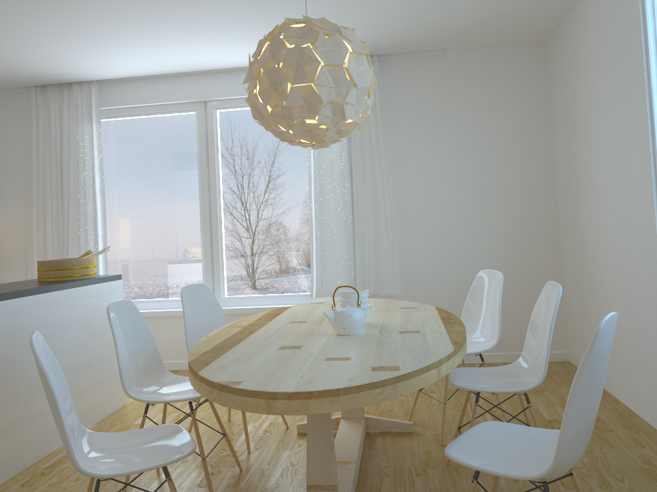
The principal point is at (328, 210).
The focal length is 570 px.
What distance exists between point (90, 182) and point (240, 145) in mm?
1444

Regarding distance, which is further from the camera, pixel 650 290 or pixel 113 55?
pixel 113 55

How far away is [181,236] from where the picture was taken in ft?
17.4

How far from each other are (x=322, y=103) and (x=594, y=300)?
2679 mm

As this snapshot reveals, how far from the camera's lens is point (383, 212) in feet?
16.2

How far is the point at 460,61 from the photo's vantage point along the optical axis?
4.95 m

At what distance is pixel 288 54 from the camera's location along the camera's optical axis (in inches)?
97.4

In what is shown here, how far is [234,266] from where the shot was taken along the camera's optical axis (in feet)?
17.2

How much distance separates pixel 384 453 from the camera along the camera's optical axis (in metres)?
2.98

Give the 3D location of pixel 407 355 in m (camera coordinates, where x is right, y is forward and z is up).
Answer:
(0.28, 2.00, -0.51)

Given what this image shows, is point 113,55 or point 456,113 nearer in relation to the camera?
point 113,55

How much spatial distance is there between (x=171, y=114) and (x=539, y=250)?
3.54m

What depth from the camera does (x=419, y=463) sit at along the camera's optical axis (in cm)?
283

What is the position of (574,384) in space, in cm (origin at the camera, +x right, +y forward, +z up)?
(65, 151, -46)

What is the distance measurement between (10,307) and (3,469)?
0.81 metres

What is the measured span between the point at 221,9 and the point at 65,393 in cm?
269

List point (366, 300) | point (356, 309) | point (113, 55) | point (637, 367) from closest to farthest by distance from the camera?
point (356, 309) < point (366, 300) < point (637, 367) < point (113, 55)

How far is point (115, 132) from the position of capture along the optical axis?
542 cm

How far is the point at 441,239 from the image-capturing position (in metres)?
4.92

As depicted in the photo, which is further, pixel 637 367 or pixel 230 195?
pixel 230 195

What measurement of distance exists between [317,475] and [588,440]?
0.94 meters

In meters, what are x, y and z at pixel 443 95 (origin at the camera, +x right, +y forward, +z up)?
(1.01, 4.96, 1.01)

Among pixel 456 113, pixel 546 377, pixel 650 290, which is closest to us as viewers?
pixel 650 290
